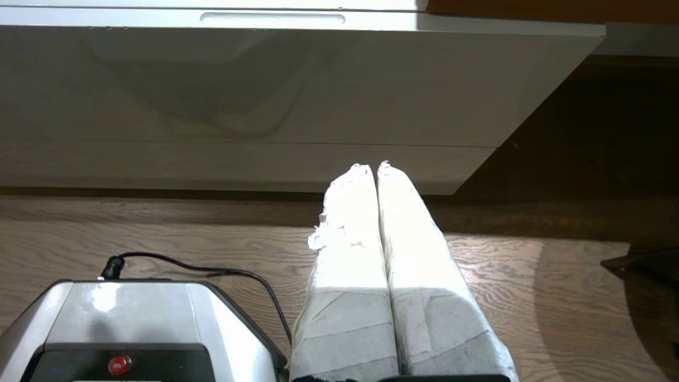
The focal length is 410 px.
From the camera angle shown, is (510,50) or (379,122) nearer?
(510,50)

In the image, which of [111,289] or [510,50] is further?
[111,289]

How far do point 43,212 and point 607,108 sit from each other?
4.182 ft

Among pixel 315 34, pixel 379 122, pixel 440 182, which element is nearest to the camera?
pixel 315 34

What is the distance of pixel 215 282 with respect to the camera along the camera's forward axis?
0.847 m

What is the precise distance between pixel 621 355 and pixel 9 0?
3.410ft

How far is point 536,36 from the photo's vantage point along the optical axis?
0.346m

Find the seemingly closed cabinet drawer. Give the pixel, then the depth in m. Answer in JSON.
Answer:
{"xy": [260, 18], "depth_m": 0.353}

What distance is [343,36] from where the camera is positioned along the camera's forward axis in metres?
0.357

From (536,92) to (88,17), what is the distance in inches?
16.87

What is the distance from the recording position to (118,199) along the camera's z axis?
35.90 inches

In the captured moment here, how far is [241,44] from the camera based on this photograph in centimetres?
37.4

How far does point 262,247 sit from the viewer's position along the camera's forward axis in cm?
87.3

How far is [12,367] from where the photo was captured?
583mm

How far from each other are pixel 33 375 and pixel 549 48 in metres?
0.769

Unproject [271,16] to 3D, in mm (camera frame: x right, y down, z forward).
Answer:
(-57, -147, 353)

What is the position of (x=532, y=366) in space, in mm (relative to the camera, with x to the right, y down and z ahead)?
(363, 330, 767)

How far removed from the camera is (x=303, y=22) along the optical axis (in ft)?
1.151
